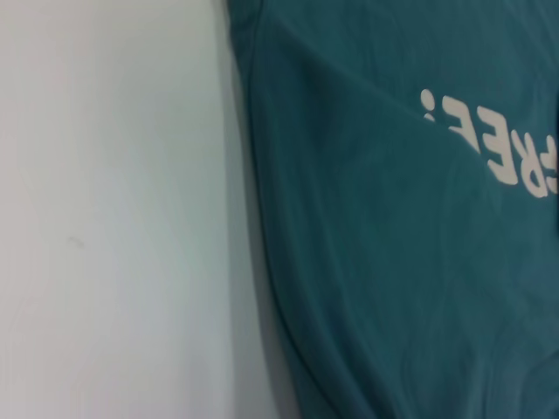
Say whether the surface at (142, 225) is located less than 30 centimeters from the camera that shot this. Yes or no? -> Yes
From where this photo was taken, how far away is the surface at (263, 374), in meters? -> 0.198 meters
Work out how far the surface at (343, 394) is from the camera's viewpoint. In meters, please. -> 0.203 meters
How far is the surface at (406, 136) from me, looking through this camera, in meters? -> 0.268 meters
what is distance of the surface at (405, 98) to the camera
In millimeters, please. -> 308 millimeters
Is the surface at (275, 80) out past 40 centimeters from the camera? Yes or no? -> No
